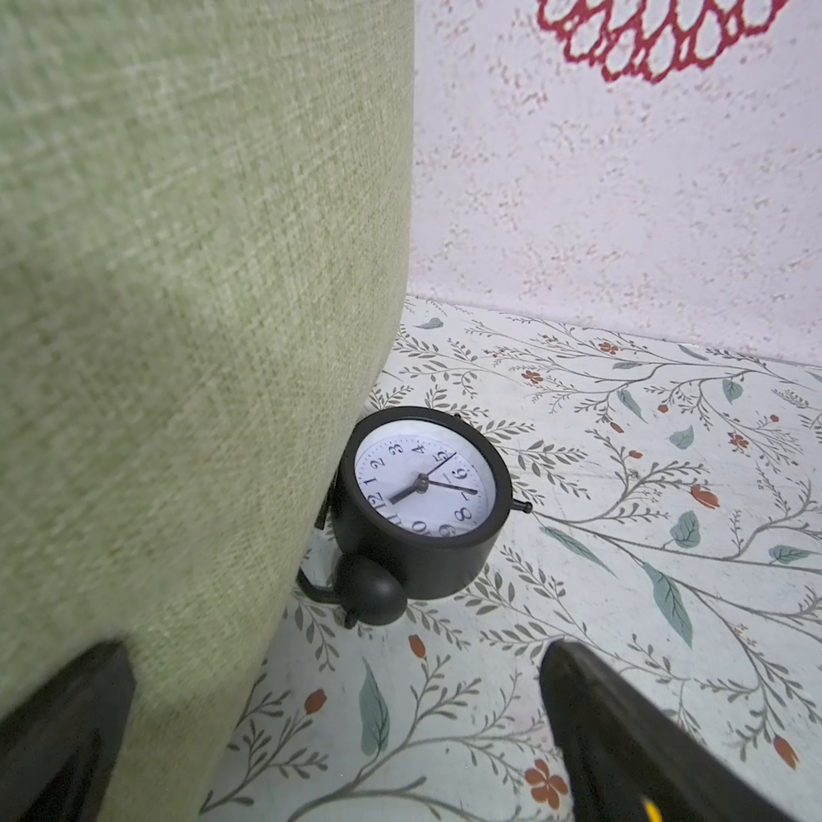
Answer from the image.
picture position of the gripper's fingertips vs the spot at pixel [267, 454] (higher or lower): Lower.
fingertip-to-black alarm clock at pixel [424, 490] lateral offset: Right by 3.8 cm.
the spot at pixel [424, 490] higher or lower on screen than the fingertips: Higher.
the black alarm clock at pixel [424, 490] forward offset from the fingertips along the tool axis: 12.4 cm.
